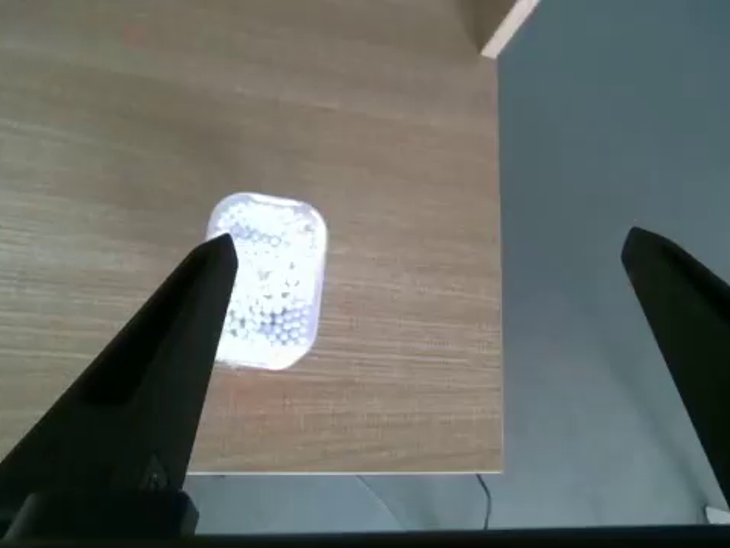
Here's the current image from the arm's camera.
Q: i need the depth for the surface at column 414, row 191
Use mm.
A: 380mm
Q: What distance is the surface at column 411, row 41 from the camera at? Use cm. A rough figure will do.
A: 41cm
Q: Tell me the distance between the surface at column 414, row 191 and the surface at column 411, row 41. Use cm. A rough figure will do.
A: 13cm
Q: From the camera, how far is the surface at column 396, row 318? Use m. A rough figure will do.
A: 0.35m
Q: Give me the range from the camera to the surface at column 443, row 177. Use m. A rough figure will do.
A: 0.39m
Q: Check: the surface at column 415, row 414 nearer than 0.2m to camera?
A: no
